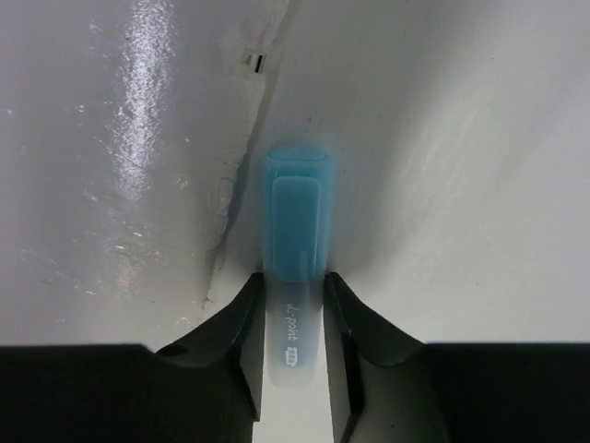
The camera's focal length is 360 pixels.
farther of point x=227, y=423 and point x=224, y=289 - Point x=224, y=289.
spatial distance point x=551, y=70 to point x=227, y=423 - 4.7 in.
point x=486, y=125 distance from viewpoint - 4.2 in.
more distant: point x=487, y=22 or point x=406, y=257 - Point x=406, y=257.
3D distance between point x=486, y=125 and point x=406, y=257 - 2.1 in.
straight-line distance point x=158, y=176 to point x=224, y=289 - 2.1 in.
